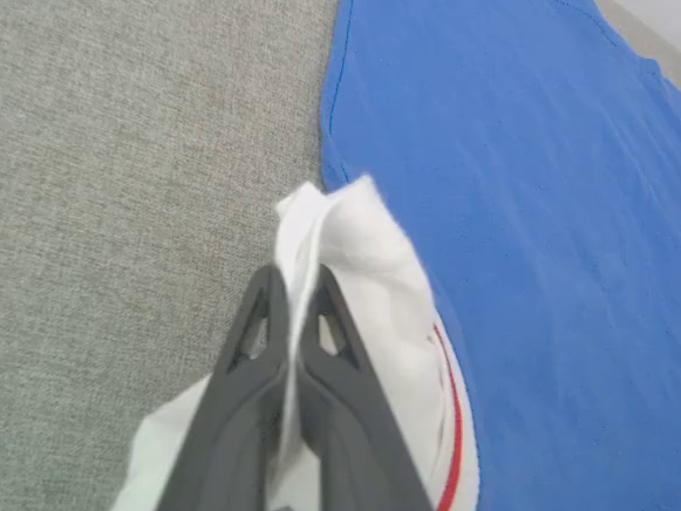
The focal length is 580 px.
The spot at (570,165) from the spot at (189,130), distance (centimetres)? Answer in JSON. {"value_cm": 19}
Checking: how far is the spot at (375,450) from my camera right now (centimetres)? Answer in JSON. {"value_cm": 7}
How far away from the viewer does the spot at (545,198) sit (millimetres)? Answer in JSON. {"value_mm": 268}
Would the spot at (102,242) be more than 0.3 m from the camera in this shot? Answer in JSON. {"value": false}
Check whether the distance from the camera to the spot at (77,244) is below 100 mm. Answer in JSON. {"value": false}
